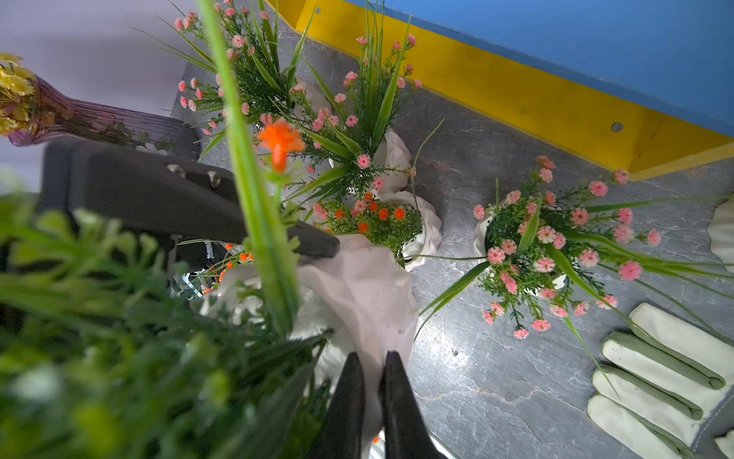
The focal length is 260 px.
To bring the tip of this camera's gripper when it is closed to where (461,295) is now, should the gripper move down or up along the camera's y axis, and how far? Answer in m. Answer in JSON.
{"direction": "down", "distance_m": 0.037}

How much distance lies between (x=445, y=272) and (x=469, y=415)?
172 mm

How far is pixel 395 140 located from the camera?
298 mm

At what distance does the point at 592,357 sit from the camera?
0.282 metres

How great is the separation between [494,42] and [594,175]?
197mm

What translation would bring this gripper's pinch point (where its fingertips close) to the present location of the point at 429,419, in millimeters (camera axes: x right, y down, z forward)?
(81, 197, 252)

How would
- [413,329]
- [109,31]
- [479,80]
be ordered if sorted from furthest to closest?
[109,31]
[479,80]
[413,329]

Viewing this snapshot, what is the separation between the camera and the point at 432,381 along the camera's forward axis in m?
0.347

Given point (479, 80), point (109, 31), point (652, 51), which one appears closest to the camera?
point (652, 51)

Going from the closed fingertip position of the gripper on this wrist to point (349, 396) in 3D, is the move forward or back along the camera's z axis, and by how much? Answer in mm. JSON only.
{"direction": "back", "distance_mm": 22}

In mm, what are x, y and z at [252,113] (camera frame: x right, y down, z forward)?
(-127, -112, 280)

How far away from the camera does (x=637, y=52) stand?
0.158 metres

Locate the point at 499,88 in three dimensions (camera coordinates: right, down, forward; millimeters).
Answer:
(155, -149, 306)

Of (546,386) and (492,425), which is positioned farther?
(492,425)

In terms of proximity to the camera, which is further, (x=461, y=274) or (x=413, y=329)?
(x=461, y=274)

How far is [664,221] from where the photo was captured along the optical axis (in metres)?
0.261

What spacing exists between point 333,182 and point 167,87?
0.567 metres

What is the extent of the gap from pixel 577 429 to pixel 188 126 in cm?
74.4

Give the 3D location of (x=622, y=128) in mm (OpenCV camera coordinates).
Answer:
(261, -90, 264)

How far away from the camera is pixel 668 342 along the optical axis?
253 millimetres

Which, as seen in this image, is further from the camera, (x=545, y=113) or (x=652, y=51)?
(x=545, y=113)

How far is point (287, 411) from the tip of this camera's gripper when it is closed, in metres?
0.031

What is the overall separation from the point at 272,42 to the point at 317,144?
0.137 meters

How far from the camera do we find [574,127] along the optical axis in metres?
0.279

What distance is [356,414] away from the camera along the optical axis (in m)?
0.071

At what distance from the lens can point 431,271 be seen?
0.347 metres

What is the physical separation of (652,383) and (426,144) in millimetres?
337
